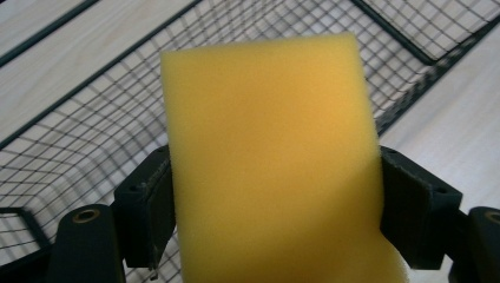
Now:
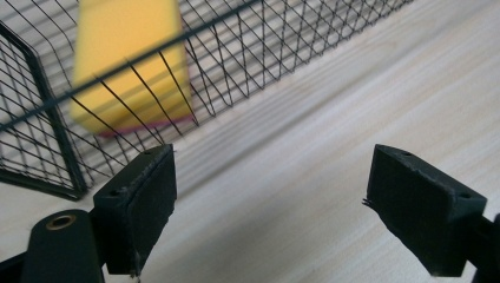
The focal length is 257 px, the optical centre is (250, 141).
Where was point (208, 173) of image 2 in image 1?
out of view
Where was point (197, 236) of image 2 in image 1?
out of view
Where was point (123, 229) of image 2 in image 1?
on the gripper
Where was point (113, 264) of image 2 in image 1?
on the gripper
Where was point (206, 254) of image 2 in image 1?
out of view
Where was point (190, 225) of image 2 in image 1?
out of view
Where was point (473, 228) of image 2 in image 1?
on the gripper
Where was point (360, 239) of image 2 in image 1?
out of view
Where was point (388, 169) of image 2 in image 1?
on the gripper
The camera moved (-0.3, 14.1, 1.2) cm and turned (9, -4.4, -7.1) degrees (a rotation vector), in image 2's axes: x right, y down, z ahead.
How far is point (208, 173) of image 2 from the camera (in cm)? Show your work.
In image 1: out of view, so can't triangulate
Estimated depth ≈ 17.0 cm
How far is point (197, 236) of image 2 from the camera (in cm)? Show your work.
In image 1: out of view, so can't triangulate
Estimated depth ≈ 15.6 cm
